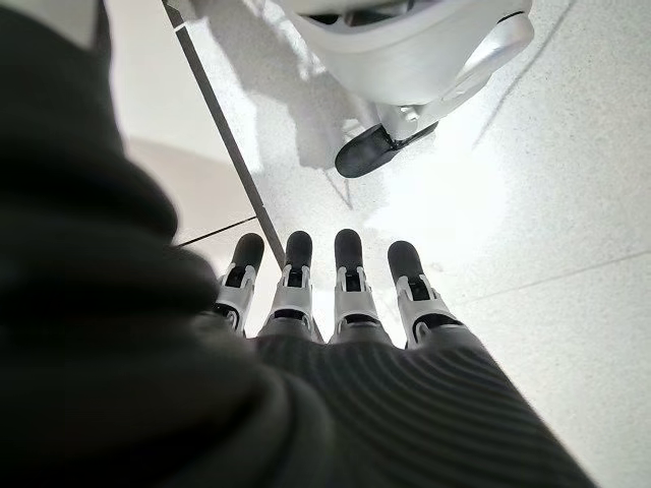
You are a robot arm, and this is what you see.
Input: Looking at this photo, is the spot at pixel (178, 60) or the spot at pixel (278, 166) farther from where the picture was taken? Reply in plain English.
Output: Between the spot at pixel (178, 60) and the spot at pixel (278, 166), the one lying at greater depth is the spot at pixel (278, 166).
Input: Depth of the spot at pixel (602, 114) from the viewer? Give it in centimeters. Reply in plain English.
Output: The estimated depth of the spot at pixel (602, 114) from the camera is 43.4 centimetres.
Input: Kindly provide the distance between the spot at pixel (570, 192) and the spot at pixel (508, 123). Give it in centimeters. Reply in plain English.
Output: The direct distance between the spot at pixel (570, 192) and the spot at pixel (508, 123) works out to 14.6 centimetres.
